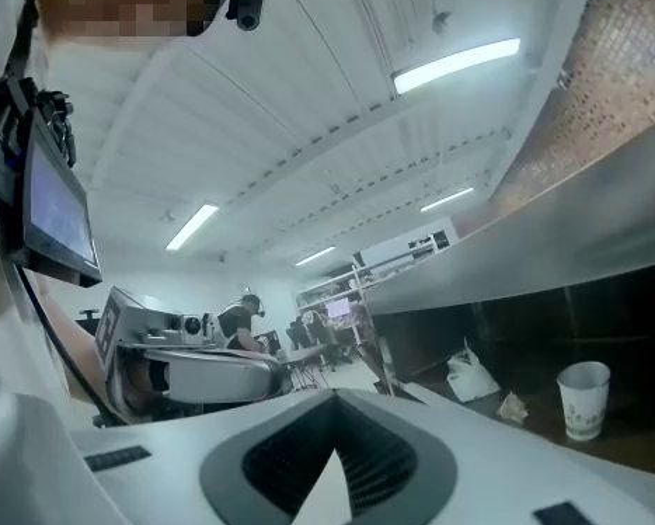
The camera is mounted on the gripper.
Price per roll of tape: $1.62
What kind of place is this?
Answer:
An indoor workshop or lab
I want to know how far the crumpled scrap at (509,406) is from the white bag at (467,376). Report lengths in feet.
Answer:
Best guess: 0.4 ft.
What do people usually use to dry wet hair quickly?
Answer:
A hair dryer
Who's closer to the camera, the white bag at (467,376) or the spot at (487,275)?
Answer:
That's the spot at (487,275).
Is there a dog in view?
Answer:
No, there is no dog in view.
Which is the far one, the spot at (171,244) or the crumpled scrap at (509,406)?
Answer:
The spot at (171,244) is more distant.
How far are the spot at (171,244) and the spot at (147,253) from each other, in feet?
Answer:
Somewhere around 2.9 ft.
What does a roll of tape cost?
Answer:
$1.62 per roll
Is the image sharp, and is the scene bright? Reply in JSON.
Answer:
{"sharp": false, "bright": true}
